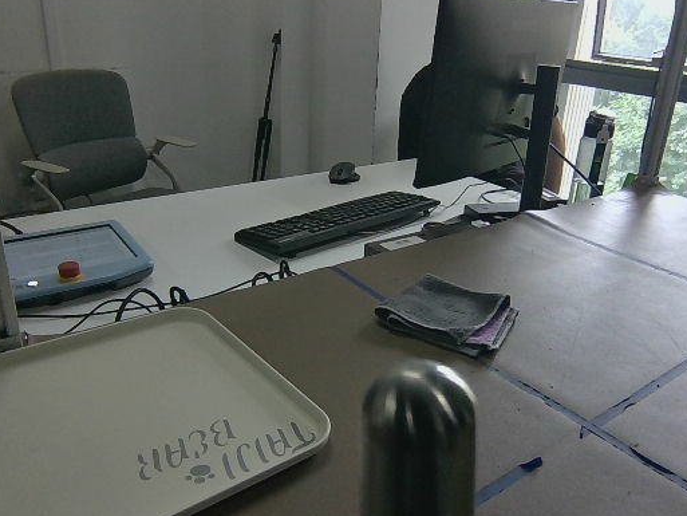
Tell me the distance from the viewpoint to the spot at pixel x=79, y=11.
Around 2324mm
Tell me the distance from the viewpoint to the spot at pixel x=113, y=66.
Around 2453mm
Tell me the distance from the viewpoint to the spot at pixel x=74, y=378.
Around 566mm
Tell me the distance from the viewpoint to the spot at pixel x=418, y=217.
Around 1327mm
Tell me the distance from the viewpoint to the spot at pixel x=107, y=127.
Around 2365mm
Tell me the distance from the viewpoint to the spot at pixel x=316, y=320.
Around 690mm
